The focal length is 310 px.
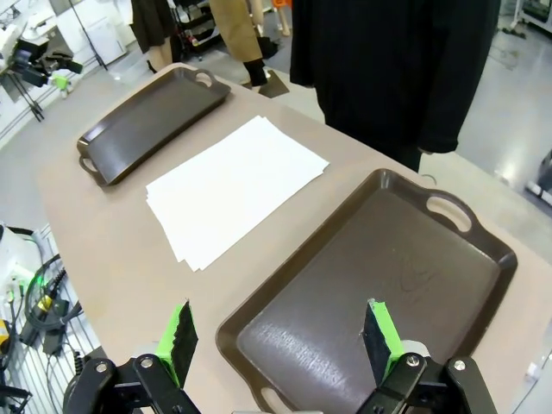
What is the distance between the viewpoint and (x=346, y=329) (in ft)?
1.297

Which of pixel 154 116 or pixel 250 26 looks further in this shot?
pixel 250 26

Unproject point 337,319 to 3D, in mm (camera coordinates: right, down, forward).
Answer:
(82, 141, 405)

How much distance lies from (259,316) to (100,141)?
2.152 ft

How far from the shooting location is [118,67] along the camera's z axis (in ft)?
9.869

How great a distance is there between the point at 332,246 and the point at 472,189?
143.3cm

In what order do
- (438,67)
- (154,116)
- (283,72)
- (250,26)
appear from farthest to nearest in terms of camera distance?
1. (283,72)
2. (250,26)
3. (154,116)
4. (438,67)

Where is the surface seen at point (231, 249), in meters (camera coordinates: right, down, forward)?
(-0.074, 0.054, 0.498)

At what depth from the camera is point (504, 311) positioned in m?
0.358

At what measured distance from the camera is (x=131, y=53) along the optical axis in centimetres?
317.1

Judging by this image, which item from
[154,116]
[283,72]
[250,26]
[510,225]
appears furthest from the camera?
[283,72]

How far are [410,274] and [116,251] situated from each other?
1.681 ft

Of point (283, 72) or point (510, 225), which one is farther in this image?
point (283, 72)

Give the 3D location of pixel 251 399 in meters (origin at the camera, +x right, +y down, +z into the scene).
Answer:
(-0.035, 0.244, 0.365)

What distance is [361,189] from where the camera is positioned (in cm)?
49.0

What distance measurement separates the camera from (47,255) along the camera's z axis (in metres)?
0.720

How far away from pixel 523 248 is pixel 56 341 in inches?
39.23

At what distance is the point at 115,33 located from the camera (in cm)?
308.6

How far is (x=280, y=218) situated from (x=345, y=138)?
8.52 inches

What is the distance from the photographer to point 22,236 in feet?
2.384

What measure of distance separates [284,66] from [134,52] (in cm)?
210.5

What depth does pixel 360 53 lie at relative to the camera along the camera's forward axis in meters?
0.571

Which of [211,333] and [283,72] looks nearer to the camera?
[211,333]
